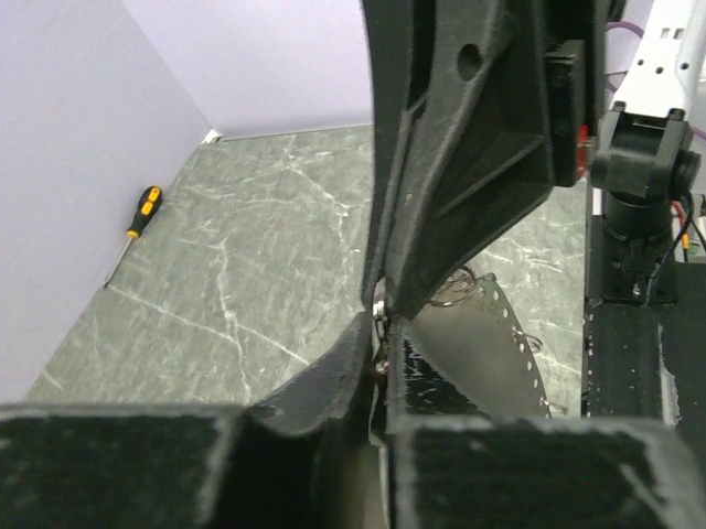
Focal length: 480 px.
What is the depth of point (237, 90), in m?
0.856
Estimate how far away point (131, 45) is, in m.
0.779
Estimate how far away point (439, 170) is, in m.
0.139
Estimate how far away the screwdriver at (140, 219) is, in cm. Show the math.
Actual size: about 17.5 cm
Opposite edges: (111, 280), (157, 186)
Apparent size = sqrt((157 - 111)^2 + (280 - 186)^2) = 105 px
Depth = focal length * actual size / apparent size = 480 * 17.5 / 105 = 80.0 cm
